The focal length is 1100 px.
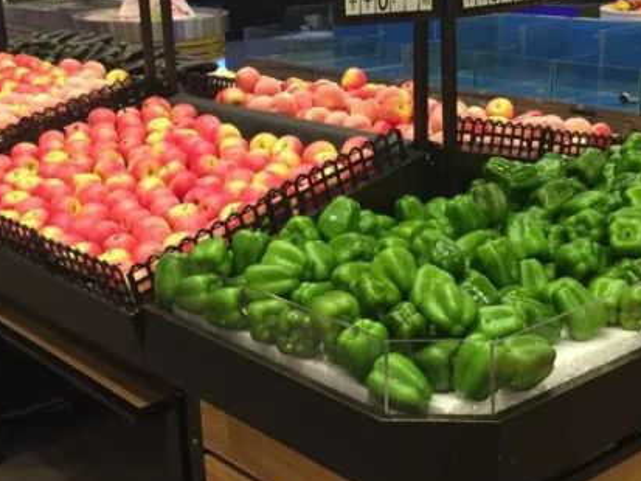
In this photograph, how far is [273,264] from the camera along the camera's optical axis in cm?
235

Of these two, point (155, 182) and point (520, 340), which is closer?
point (520, 340)

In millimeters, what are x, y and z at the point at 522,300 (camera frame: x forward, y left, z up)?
(2145, -398, -118)

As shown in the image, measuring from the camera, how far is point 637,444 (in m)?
2.32

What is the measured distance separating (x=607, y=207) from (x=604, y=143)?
84 cm

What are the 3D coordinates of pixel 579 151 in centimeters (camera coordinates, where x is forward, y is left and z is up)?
(334, -79, 27)

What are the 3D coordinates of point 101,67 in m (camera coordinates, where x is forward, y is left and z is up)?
(4.81, 0.94, 0.75)

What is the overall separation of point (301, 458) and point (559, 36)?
18.2 feet

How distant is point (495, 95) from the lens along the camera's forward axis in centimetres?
611

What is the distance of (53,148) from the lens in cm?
374

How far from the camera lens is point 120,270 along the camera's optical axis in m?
2.54

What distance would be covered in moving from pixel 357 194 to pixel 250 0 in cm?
1056

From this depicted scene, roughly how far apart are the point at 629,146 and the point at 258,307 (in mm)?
1502

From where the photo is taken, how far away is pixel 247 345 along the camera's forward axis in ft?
7.24

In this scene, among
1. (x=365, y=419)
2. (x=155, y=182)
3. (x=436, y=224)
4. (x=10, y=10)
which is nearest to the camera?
(x=365, y=419)

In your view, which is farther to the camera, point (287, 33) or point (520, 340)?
point (287, 33)

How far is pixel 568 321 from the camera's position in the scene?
2091 mm

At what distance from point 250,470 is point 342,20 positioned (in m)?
1.01

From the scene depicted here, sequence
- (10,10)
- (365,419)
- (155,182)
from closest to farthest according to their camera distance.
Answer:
(365,419), (155,182), (10,10)

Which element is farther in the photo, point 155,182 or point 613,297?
point 155,182

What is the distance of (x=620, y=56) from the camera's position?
6.81 m

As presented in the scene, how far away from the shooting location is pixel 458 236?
2633 millimetres

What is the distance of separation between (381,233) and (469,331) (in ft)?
1.81
